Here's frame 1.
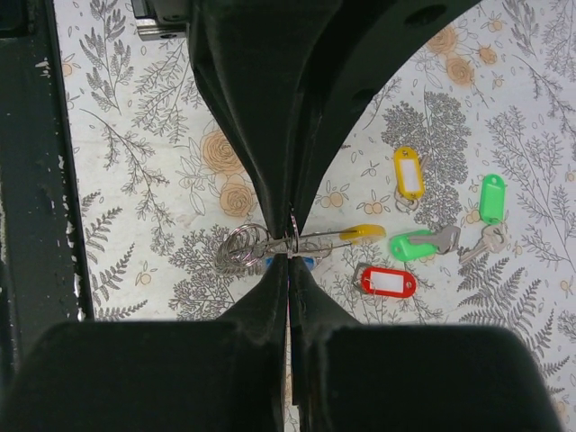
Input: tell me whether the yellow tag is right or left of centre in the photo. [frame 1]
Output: Right.
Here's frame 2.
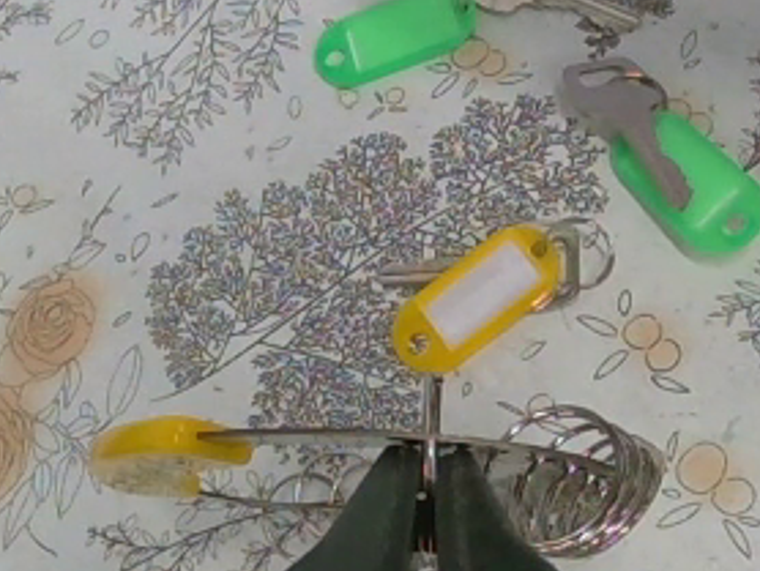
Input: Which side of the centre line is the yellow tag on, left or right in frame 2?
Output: Right.
